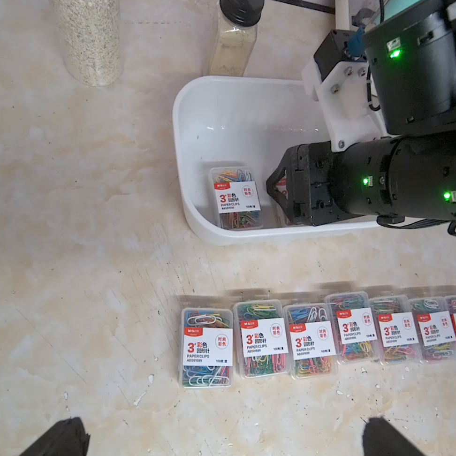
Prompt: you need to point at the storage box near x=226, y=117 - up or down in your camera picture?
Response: up

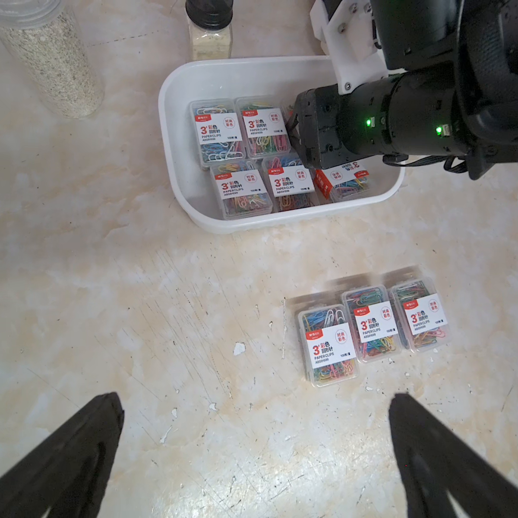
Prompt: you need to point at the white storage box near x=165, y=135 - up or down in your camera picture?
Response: up

